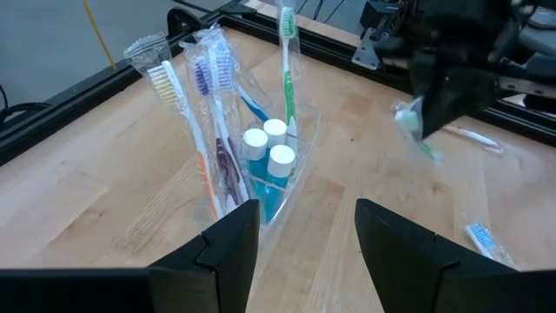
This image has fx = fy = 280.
I need to know if the spot at (373, 70) is closer than 80 cm to the camera.

Yes

I need to know if the spot at (268, 74) is closer than 100 cm to the camera.

Yes

I need to know if the spot at (66, 24) is closer than 130 cm to the camera.

No

I need to know if the spot at (503, 115) is closer than 40 cm to the camera.

No

I need to know if the spot at (148, 92) is closer than 98 cm to the camera.

Yes

